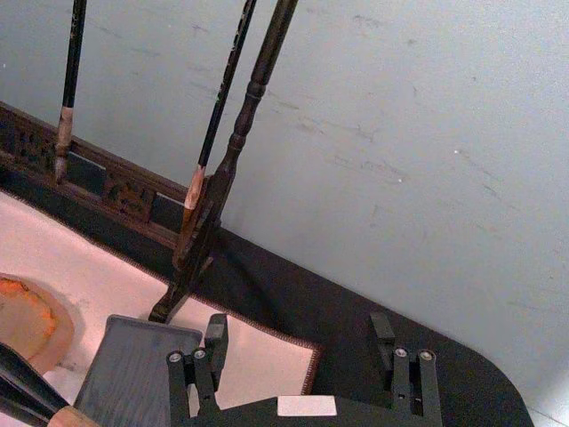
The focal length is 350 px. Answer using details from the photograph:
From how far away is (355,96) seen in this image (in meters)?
0.380

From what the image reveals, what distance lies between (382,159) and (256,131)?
5.97 inches

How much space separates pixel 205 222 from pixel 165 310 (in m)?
0.079

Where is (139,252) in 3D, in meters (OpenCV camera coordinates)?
(-0.151, 0.040, 0.367)

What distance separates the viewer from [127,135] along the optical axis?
47.1cm

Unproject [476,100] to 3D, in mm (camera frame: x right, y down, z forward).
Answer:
(198, -115, 352)

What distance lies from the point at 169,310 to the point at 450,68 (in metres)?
0.352

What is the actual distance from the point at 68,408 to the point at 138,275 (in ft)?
0.600

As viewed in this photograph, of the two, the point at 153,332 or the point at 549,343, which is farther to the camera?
the point at 549,343

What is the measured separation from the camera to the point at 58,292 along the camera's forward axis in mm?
289

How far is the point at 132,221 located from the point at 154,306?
8.0cm

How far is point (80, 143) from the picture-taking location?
0.979ft

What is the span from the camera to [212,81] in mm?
415

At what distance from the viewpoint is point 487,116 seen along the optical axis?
35.4cm

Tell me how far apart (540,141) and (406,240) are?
16.8 centimetres

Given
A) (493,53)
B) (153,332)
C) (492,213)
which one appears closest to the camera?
(153,332)

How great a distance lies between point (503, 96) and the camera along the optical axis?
0.345 meters

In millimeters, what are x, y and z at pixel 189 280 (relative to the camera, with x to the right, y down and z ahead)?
(-83, 60, 316)

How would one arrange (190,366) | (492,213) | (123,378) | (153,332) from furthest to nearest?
(492,213) > (153,332) > (123,378) > (190,366)

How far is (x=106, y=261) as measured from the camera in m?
0.338

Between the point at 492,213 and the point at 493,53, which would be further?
the point at 492,213

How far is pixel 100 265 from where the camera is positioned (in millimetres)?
332

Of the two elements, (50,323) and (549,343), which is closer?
(50,323)
